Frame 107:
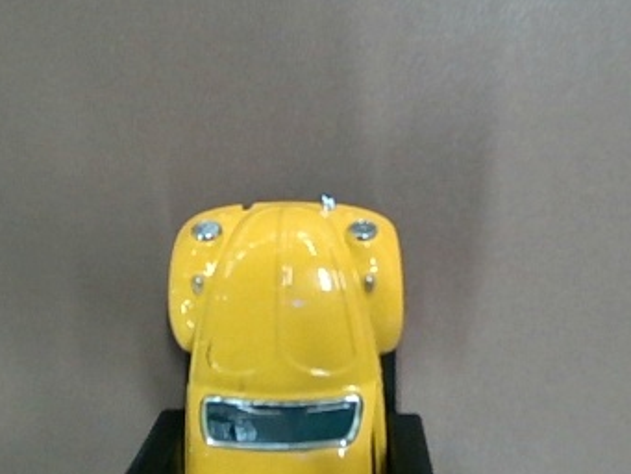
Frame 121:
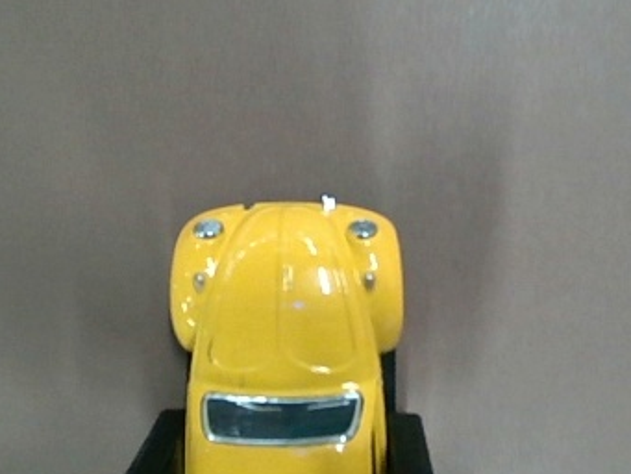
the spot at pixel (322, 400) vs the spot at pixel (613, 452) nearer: spot at pixel (322, 400)
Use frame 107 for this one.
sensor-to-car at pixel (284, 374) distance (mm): 132
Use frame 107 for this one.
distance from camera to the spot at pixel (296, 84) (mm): 160
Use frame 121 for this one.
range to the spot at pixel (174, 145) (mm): 158
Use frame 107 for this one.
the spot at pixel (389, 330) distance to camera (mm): 144
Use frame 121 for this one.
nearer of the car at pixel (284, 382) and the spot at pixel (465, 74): car at pixel (284, 382)
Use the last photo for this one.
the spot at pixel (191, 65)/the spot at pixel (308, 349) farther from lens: spot at pixel (191, 65)
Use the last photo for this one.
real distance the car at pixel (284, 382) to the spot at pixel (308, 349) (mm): 7
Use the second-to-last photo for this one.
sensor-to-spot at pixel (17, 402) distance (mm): 171
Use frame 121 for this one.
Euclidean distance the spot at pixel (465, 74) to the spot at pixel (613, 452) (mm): 93
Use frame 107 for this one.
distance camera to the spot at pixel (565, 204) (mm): 163
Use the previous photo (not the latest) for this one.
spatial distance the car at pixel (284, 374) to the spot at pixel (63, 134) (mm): 76
